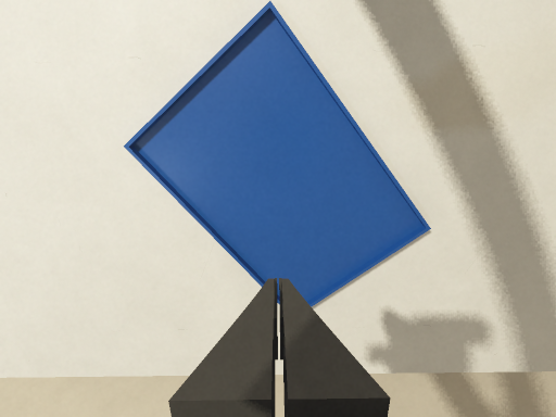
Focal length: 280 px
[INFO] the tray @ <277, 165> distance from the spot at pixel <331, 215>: 77 millimetres
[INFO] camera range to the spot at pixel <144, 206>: 297 millimetres
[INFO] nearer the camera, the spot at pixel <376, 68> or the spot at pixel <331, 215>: The spot at pixel <376, 68>
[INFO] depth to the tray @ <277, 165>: 278 millimetres
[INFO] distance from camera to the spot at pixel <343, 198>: 289 millimetres
